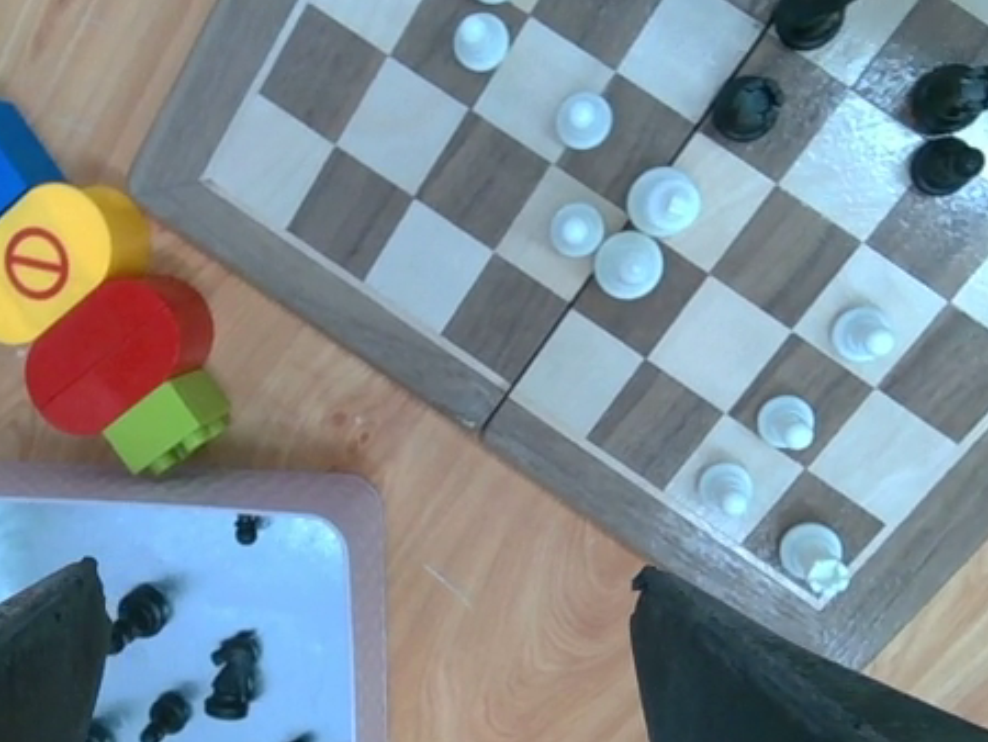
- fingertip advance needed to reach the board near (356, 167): 7.1 in
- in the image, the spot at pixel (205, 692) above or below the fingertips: below
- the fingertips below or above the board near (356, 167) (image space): below
